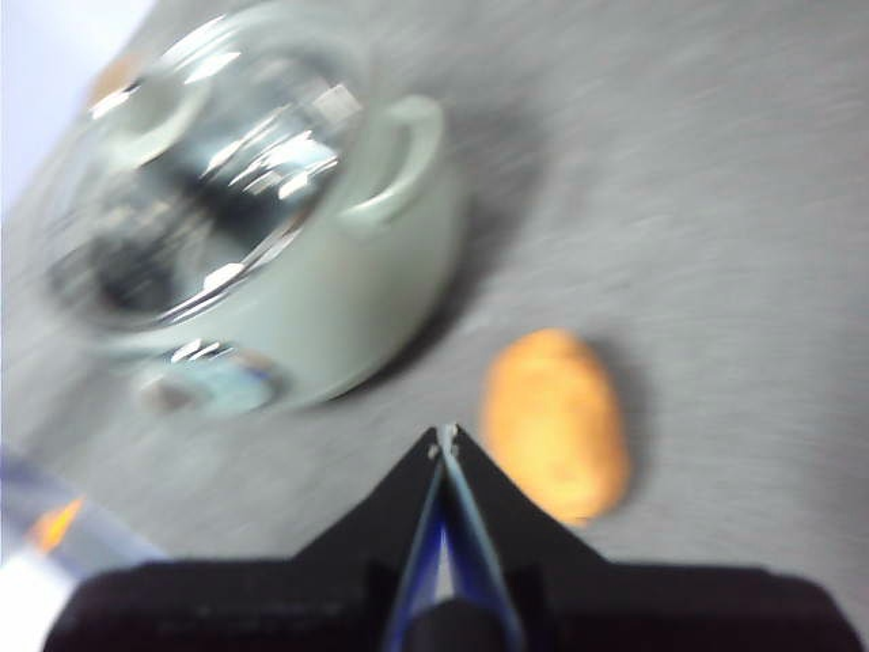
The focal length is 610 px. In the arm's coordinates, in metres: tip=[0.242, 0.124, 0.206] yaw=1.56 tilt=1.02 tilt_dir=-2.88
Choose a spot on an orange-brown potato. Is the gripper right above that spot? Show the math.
Orange-brown potato: at (550, 406)
Where the gripper would land: (606, 601)
Offset right in the image ≈ -0.007 m
Offset up in the image ≈ 0.078 m
Image right, in the arm's axes = (cos(yaw), sin(yaw)) = (cos(1.56), sin(1.56)) = (0.011, 1.000)
Image up, in the arm's axes = (-sin(yaw), cos(yaw)) = (-1.000, 0.011)
Move = offset right × image right + offset up × image up = -0.007 × (0.011, 1.000) + 0.078 × (-1.000, 0.011) = (-0.078, -0.006) m
New position = tip + move = (0.242, 0.124) + (-0.078, -0.006) = (0.164, 0.118) m
Length of the move = √((-0.078)² + (-0.006)²) = 0.078 m
Lined up (within 0.02 m)? 0.078 ≥ 0.02, so no
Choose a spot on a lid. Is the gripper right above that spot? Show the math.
Lid: at (200, 169)
Where the gripper would land: (606, 601)
Offset right in the image ≈ -0.235 m
Offset up in the image ≈ 0.285 m
Image right, in the arm's axes = (cos(yaw), sin(yaw)) = (cos(1.56), sin(1.56)) = (0.011, 1.000)
Image up, in the arm's axes = (-sin(yaw), cos(yaw)) = (-1.000, 0.011)
Move = offset right × image right + offset up × image up = -0.235 × (0.011, 1.000) + 0.285 × (-1.000, 0.011) = (-0.288, -0.232) m
New position = tip + move = (0.242, 0.124) + (-0.288, -0.232) = (-0.046, -0.108) m
Length of the move = √((-0.288)² + (-0.232)²) = 0.370 m
Lined up (within 0.02 m)? 0.370 ≥ 0.02, so no
